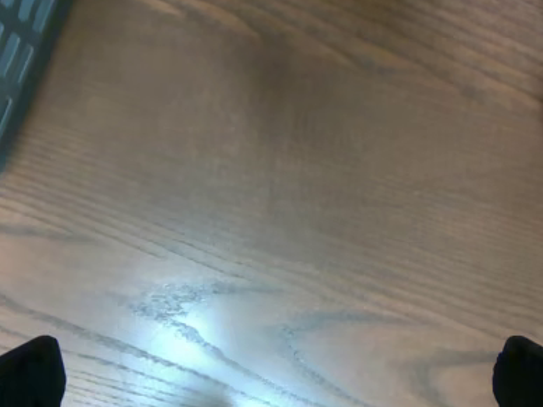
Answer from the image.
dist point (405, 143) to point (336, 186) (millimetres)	64
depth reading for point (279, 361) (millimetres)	355
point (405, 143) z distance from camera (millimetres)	355
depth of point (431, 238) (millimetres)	358
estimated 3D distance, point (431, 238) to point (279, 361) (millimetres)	154
